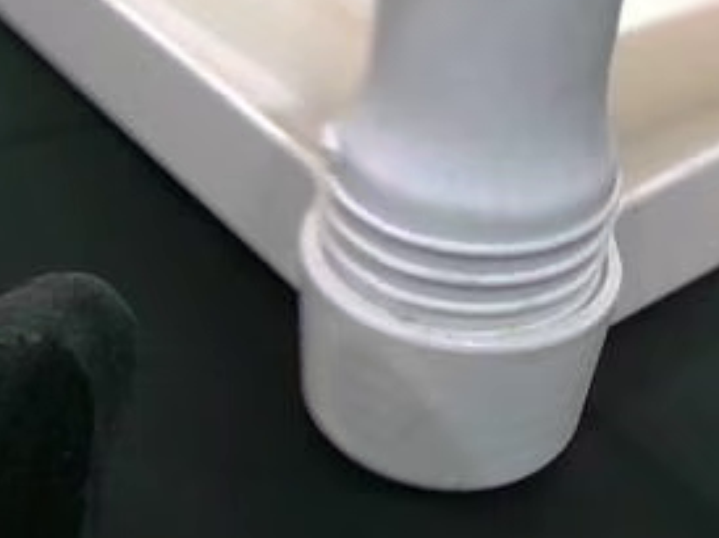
Given the surface at (45, 507) and the surface at (106, 198), the farther one from the lens is the surface at (106, 198).
As far as I can tell, the surface at (198, 282) is 22.4 cm from the camera.
The depth of the surface at (376, 494) is 18.4 cm.
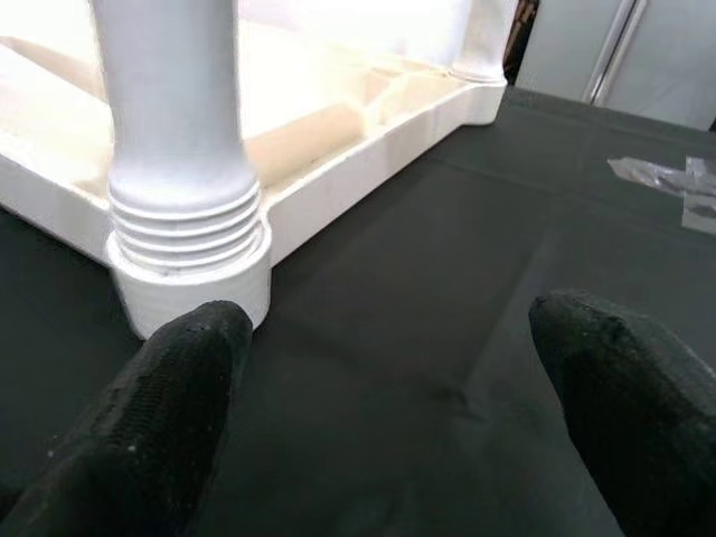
Given the surface at (496, 395) and the surface at (394, 253), the farther one from the lens is the surface at (394, 253).
As far as I can tell, the surface at (335, 316) is 19.8 cm from the camera.
The depth of the surface at (453, 139) is 38.5 cm.
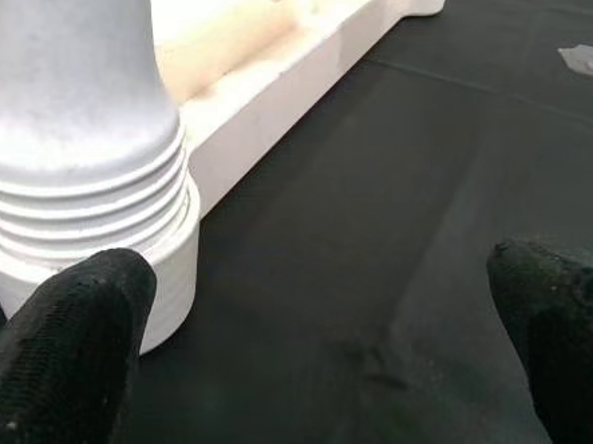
Given the surface at (271, 345) and the surface at (106, 162), the farther one from the lens is the surface at (271, 345).
As far as I can tell, the surface at (494, 30) is 40.1 cm from the camera.
The depth of the surface at (400, 63) is 33.7 cm.
